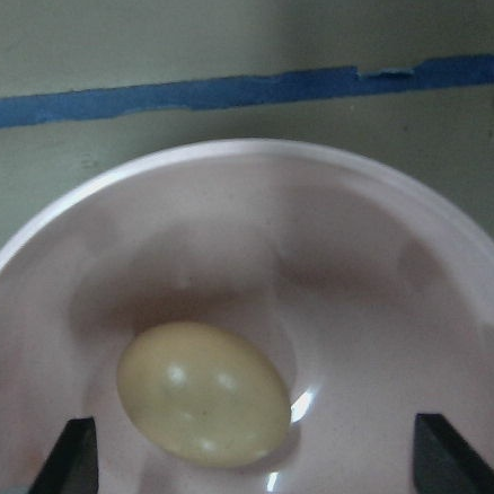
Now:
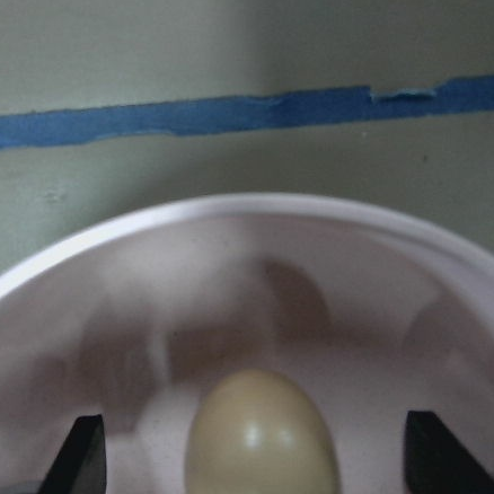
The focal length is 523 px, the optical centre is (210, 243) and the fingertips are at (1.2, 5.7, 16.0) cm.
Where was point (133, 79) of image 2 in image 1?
[156, 62]
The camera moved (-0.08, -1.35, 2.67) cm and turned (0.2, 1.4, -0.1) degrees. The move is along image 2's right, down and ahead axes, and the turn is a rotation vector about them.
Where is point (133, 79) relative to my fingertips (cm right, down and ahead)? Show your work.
In image 1: (156, 62)
Lens distortion: small
Corrected for the turn = (156, 62) rotated by (-0.2, -1.4, 0.1) degrees = (143, 63)
Shift in y = 63 - 79 = -16 px
Pixels from centre = 63 - 243 = -180 px
Depth = (focal length * move down - pixels from centre * move ahead) / shift = (523 * (-1.35) - (-180) * 2.67) / (-16) = (-706.05 - (-480.6)) / (-16) = -225.45 / (-16) = 14.1 cm
Right of the camera = (x - centre x) * depth / focal length = (133 - 210) * 14.1 / 523 = -2.1 cm
Down from the camera = (y - centre y) * depth / focal length = (79 - 243) * 14.1 / 523 = -4.4 cm
From the fingertips = (right, down, depth) - fingertips = (-2.1, -4.4, 14.1) - (1.2, 5.7, 16.0) = (-3.3, -10.1, -1.9) cm
Between the fingers? no
